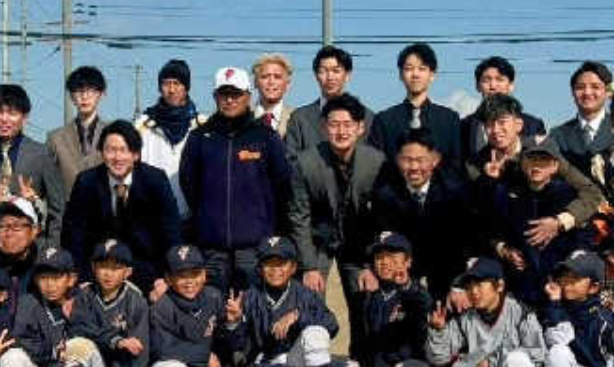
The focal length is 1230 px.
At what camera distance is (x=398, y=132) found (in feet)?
25.5

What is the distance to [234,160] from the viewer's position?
7.13 m

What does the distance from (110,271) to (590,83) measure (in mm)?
3069

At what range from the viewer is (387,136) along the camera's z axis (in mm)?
7829

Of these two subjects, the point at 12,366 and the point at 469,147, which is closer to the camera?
the point at 12,366

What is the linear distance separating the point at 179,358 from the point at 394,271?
1.30 m

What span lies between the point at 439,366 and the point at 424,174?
3.60 feet

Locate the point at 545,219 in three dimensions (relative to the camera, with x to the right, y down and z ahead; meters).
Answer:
(1.31, 0.19, 6.90)

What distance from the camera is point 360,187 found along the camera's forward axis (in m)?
7.28

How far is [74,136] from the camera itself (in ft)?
25.5

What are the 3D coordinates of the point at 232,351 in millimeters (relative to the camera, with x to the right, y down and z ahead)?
(-425, 951, 7006)

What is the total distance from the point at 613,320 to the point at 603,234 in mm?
518

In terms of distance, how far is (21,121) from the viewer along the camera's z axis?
760 cm

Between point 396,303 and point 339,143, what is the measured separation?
0.99 m

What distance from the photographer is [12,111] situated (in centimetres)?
757

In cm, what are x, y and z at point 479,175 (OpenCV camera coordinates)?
(101, -5, 731)

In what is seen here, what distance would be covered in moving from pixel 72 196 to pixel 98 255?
623 mm

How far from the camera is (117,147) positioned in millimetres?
7032

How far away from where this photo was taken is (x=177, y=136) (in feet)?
25.7
